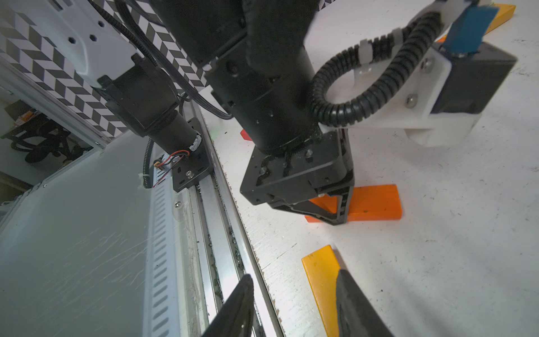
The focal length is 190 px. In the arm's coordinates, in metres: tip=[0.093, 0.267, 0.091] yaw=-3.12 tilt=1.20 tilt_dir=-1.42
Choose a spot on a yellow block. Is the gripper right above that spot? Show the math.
Yellow block: at (321, 264)
Going straight down, the gripper lands at: (314, 305)
Gap right in the picture ≈ 0.009 m
Gap up in the picture ≈ 0.026 m
Picture right, in the arm's axes = (cos(yaw), sin(yaw)) = (cos(-3.12), sin(-3.12)) = (-1.000, -0.022)
Picture up, in the arm's axes = (-sin(yaw), cos(yaw)) = (0.022, -1.000)
Move = gap right × picture right + gap up × picture up = 0.009 × (-1.000, -0.022) + 0.026 × (0.022, -1.000) = (-0.008, -0.026) m
Target = tip + move = (0.093, 0.267) + (-0.008, -0.026) = (0.085, 0.241) m
Distance to move = √((-0.008)² + (-0.026)²) = 0.027 m
Lined up (within 0.02 m)? 0.027 ≥ 0.02, so no
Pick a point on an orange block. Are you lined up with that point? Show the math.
Orange block: at (375, 202)
Going straight down, the gripper lands at: (314, 305)
Gap right in the picture ≈ 0.064 m
Gap up in the picture ≈ 0.070 m
Picture right, in the arm's axes = (cos(yaw), sin(yaw)) = (cos(-3.12), sin(-3.12)) = (-1.000, -0.022)
Picture up, in the arm's axes = (-sin(yaw), cos(yaw)) = (0.022, -1.000)
Move = gap right × picture right + gap up × picture up = 0.064 × (-1.000, -0.022) + 0.070 × (0.022, -1.000) = (-0.062, -0.071) m
Target = tip + move = (0.093, 0.267) + (-0.062, -0.071) = (0.031, 0.196) m
Distance to move = √((-0.062)² + (-0.071)²) = 0.094 m
Lined up (within 0.02 m)? 0.094 ≥ 0.02, so no
